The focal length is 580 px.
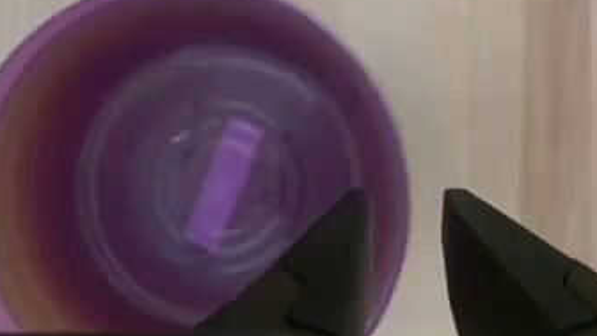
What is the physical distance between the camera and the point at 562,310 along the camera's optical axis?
6.3 centimetres

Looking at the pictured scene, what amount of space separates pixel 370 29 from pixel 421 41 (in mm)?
21

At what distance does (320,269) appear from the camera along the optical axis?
0.074 m

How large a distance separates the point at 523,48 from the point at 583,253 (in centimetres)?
8.3

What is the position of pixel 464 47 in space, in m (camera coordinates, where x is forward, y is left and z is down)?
(0.214, -0.064, -0.046)

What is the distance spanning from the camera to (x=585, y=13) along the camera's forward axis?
20.7 cm

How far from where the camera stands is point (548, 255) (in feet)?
0.247

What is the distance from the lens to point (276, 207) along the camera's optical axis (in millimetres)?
198

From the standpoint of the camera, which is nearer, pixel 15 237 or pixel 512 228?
pixel 512 228

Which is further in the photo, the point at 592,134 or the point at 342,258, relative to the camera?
the point at 592,134

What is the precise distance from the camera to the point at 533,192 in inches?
8.51

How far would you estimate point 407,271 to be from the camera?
8.84 inches

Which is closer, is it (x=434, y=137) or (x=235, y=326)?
(x=235, y=326)

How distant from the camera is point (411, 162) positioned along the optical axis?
22.0 cm

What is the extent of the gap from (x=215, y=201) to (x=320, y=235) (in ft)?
0.382

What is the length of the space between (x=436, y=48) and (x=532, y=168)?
59 millimetres

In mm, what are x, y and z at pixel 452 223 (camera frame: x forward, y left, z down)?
(100, -27, 10)
